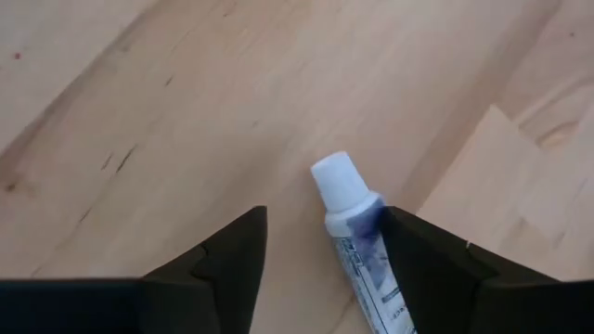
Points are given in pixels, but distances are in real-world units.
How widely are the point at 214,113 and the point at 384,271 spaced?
0.090 m

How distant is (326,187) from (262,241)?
0.031 meters

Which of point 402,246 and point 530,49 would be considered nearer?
point 402,246

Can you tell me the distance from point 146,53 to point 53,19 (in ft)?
0.105

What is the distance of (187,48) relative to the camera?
117mm

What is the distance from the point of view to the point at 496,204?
0.148 meters

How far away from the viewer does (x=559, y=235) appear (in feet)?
0.516

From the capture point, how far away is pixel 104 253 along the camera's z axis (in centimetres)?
10.9

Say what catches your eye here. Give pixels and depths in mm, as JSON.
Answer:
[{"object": "small white toothpaste tube", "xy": [357, 236], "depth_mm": 108}]

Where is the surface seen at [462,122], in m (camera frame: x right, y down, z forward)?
(0.079, -0.023, 0.144)

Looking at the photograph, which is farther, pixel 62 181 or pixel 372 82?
pixel 372 82

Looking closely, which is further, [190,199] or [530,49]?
[530,49]

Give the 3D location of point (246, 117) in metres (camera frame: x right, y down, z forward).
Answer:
(-0.021, -0.021, 0.121)

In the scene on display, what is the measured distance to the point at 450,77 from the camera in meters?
0.143

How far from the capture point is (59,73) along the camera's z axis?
0.107 meters

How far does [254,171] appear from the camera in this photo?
12.2 centimetres

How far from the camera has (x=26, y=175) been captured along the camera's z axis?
0.104 meters

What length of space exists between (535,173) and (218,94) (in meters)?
0.161
